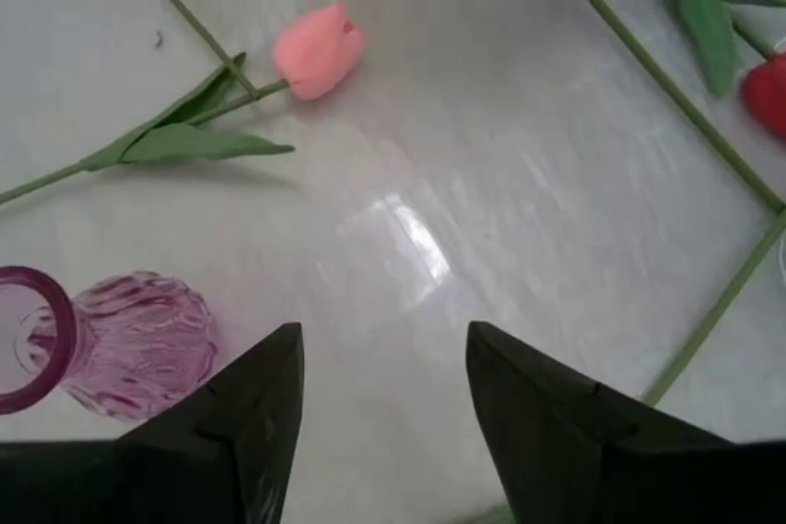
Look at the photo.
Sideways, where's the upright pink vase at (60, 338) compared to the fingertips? 8.2 cm to the left.
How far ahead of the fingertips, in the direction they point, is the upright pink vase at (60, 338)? 0.8 cm.
